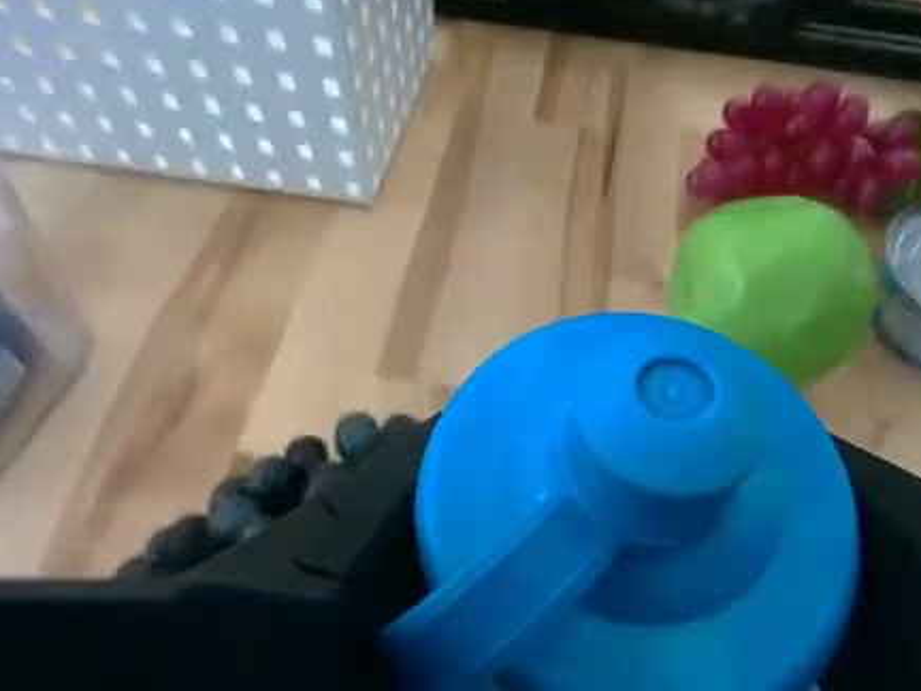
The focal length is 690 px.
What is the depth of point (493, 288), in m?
0.332
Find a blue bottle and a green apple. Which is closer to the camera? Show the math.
Blue bottle: pixel (636, 510), depth ≈ 5.4 cm
Green apple: pixel (772, 274), depth ≈ 25.7 cm
Compare the depths: 5.4 < 25.7
Answer: blue bottle
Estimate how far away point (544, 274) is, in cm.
34.0
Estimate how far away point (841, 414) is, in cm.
30.3
